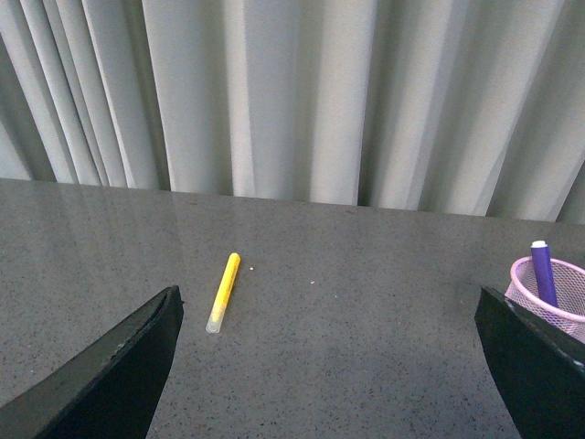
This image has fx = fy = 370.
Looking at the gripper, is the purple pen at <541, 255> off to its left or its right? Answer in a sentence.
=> Relative to my fingers, the purple pen at <541, 255> is on my right.
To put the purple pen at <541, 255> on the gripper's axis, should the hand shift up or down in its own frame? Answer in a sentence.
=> For pointing at the purple pen at <541, 255>, the required vertical shift in the gripper frame is down.
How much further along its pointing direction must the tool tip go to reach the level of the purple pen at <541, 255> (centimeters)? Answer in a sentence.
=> The gripper's remaining advance to be level with the purple pen at <541, 255> is 23.0 centimeters.
